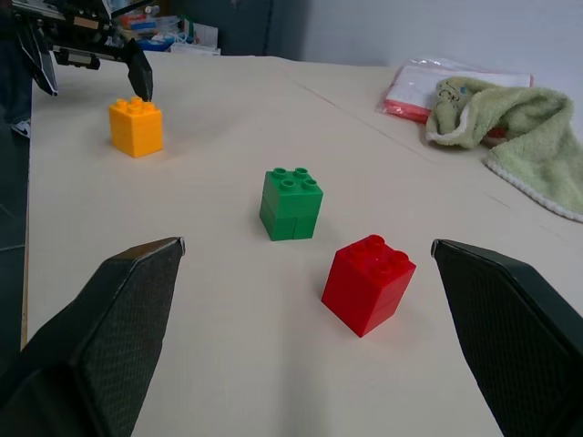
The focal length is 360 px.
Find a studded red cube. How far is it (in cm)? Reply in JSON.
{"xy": [369, 278], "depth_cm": 17.6}
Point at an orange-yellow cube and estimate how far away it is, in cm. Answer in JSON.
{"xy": [134, 120], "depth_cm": 29.5}
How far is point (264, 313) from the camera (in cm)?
19.3
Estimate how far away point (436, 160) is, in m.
0.432
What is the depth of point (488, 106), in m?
0.483
